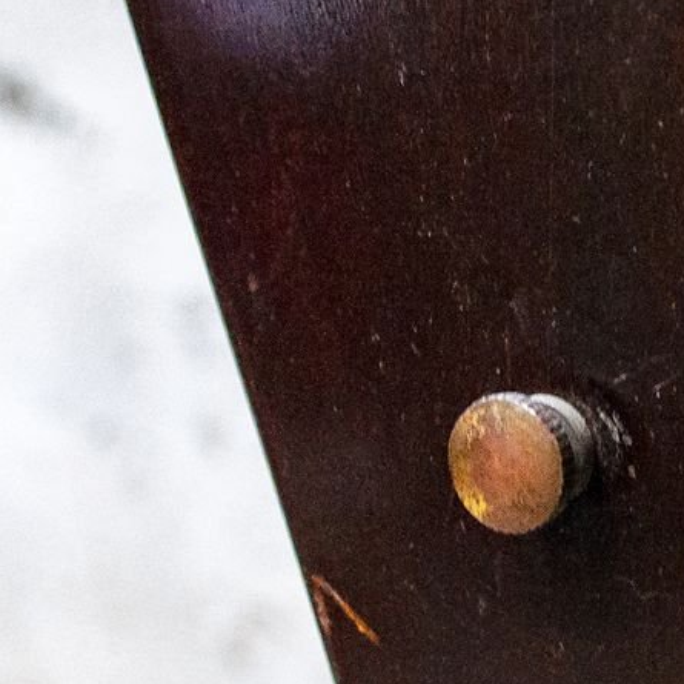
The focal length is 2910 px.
How broad is the round fastener (centimeters)? Digits only.

1.5

The round fastener — depth (centimeters)? Digits only.

31.2

